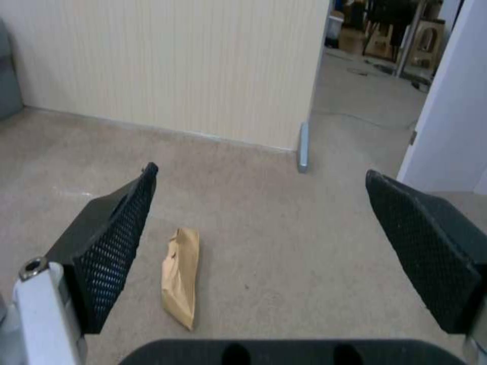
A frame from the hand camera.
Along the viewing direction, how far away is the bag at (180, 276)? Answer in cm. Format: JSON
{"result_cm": 53.3}
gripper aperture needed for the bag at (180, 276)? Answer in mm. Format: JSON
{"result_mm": 77}
